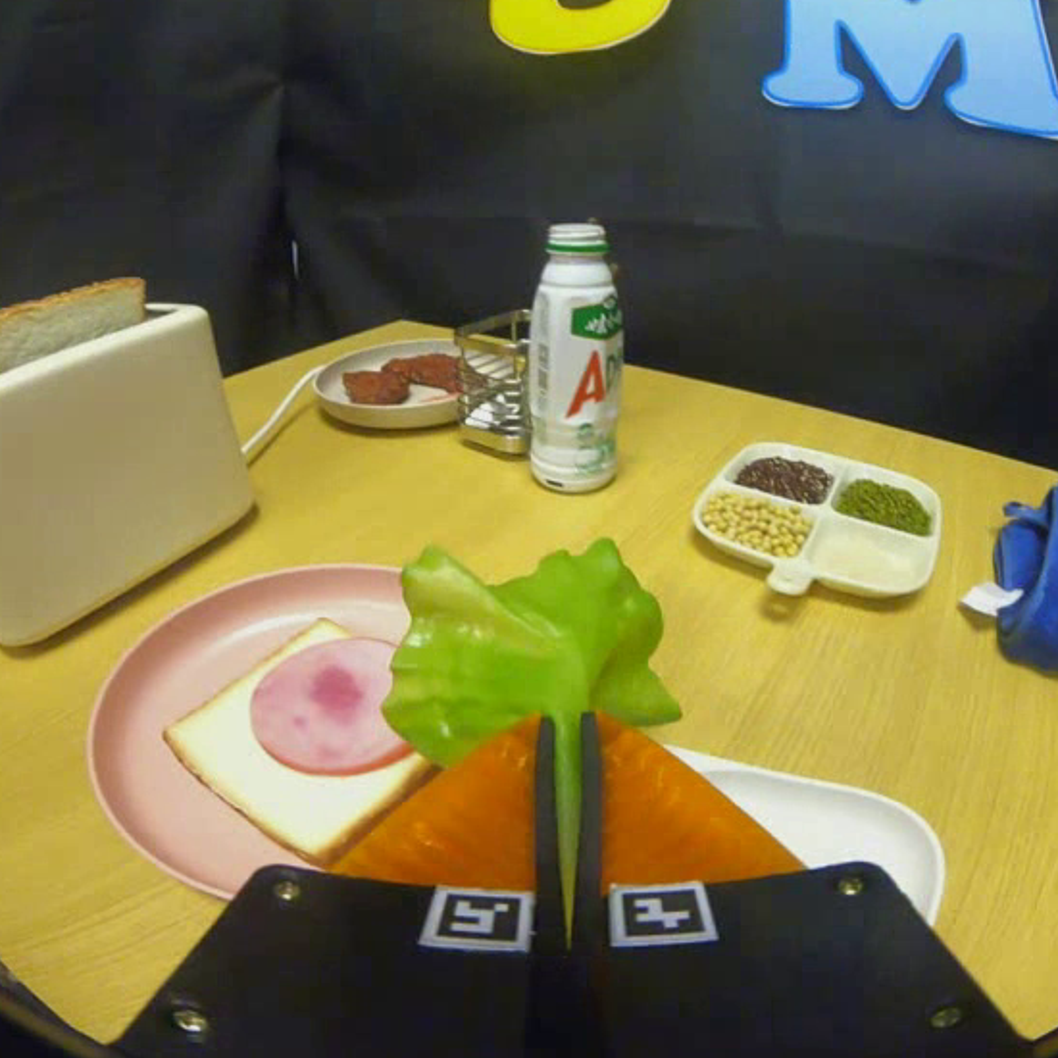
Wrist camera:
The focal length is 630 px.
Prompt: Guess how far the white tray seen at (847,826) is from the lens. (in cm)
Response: It's about 18.3 cm away.

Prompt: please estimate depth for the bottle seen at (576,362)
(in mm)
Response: Close to 399 mm.

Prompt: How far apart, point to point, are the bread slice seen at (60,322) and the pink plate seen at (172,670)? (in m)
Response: Estimated: 0.222 m.

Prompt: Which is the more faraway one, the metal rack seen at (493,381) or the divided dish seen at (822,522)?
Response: That would be the metal rack.

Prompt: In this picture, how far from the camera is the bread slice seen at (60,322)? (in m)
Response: The camera is 0.249 m from the bread slice seen at (60,322).

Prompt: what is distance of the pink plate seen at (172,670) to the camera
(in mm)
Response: That's 247 mm.

